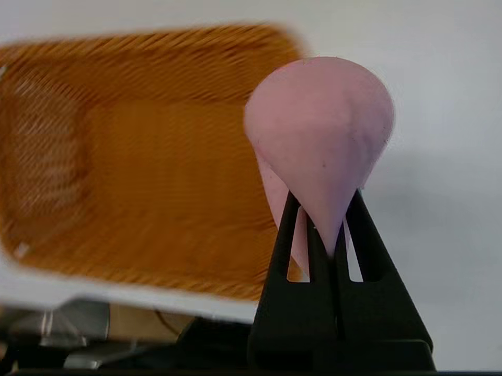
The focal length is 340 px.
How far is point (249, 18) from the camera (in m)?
0.321
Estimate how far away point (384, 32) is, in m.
0.292
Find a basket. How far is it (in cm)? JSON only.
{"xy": [129, 197], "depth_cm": 36.5}
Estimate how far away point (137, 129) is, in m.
0.357
